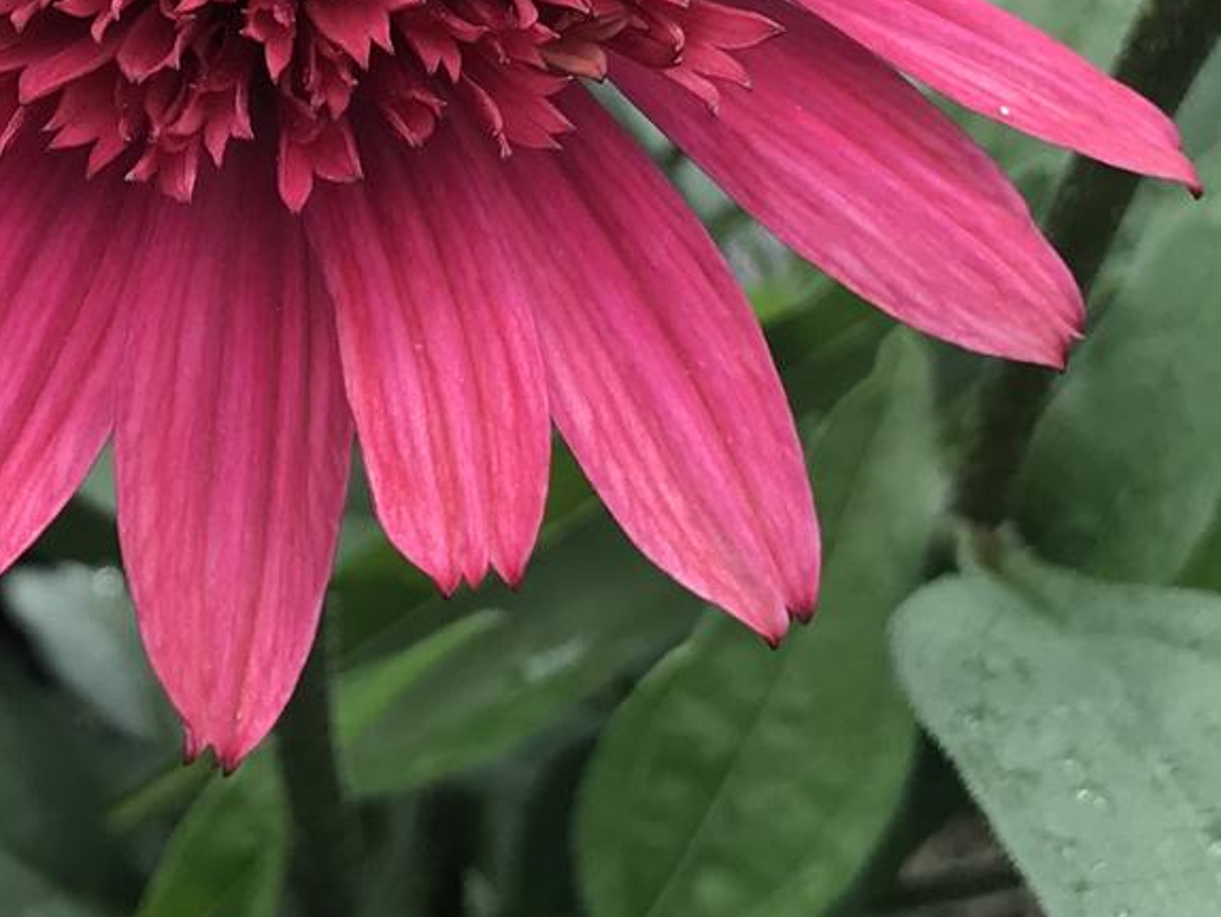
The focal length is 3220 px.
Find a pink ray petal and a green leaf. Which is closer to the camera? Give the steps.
Pink ray petal: pixel (232, 454), depth ~ 13.2 cm
Green leaf: pixel (513, 658), depth ~ 17.2 cm
Compare the depths: 13.2 < 17.2
Closer: pink ray petal
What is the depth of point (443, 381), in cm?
13.1
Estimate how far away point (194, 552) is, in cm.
13.0
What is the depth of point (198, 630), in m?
0.13
